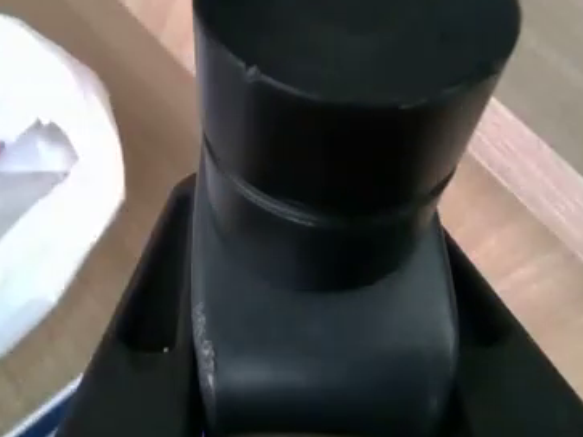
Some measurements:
the surface at (304,360) observed depth: 7 cm
the surface at (172,106) or the surface at (42,392) nearer camera: the surface at (42,392)
camera range to the surface at (166,249): 10 cm
viewer distance to the surface at (378,253): 7 cm
which nearer the surface at (110,153) vs the surface at (31,238): the surface at (31,238)
distance the surface at (304,360) to the surface at (166,249): 4 cm
